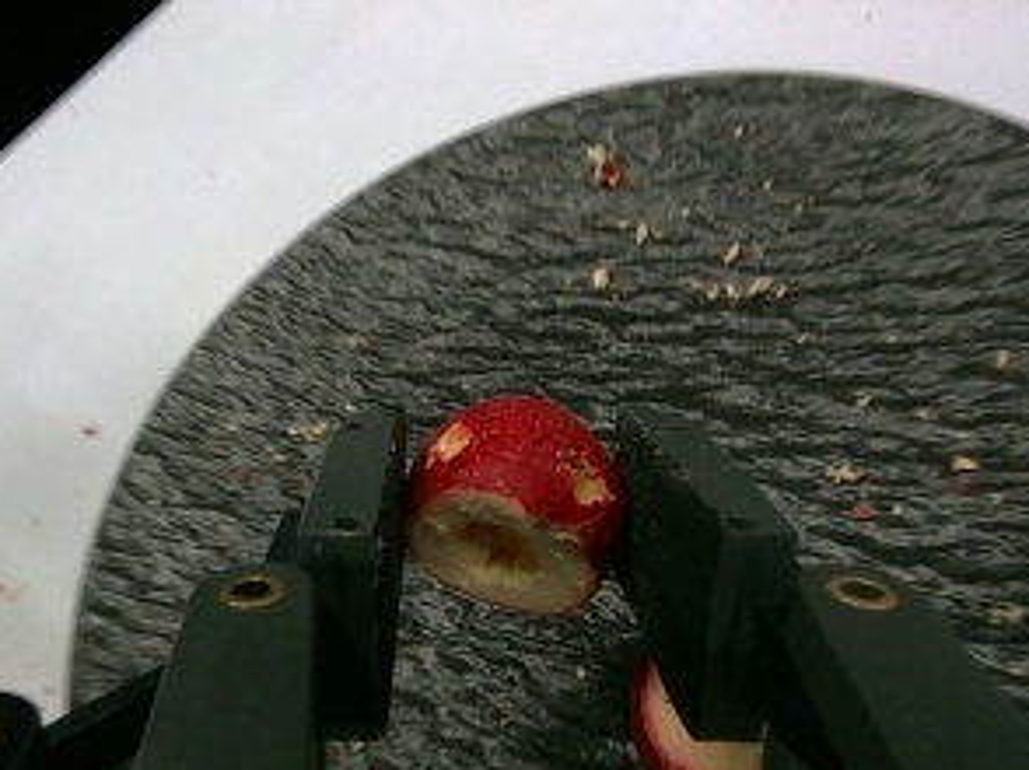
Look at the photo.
Input: Which vertical line of a 3x3 composition grid lies farther from the dark round plate located at (x=974, y=334): right or left?
Output: Left
Input: Does hugging the left side of the frame give less or more clearance from the dark round plate located at (x=974, y=334) than hugging the right side?
Output: More
